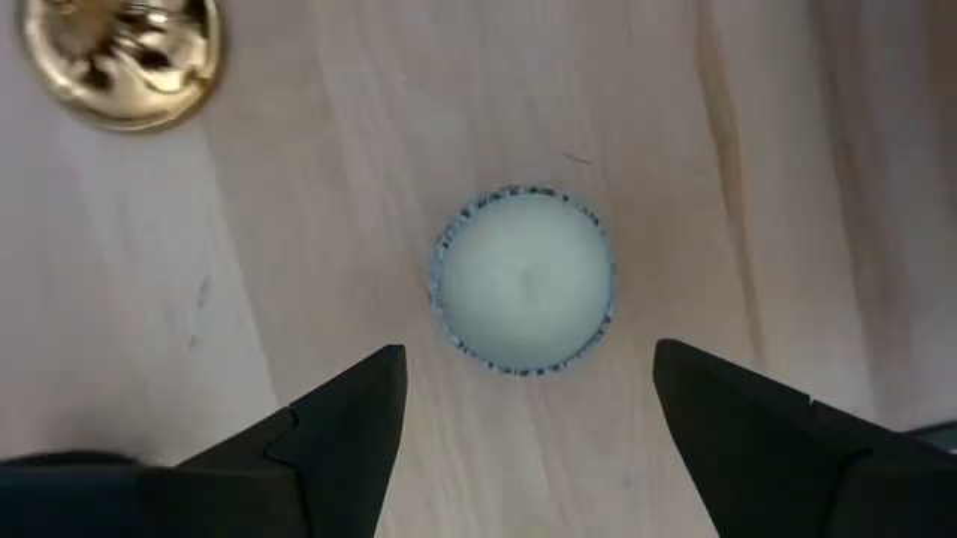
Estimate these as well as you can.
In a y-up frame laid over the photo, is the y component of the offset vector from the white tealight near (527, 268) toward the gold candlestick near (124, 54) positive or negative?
positive
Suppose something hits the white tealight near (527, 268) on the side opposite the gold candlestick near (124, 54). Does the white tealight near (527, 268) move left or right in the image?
left
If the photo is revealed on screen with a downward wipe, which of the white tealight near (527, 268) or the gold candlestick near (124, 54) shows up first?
the gold candlestick
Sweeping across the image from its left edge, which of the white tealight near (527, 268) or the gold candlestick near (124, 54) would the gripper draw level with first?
the gold candlestick
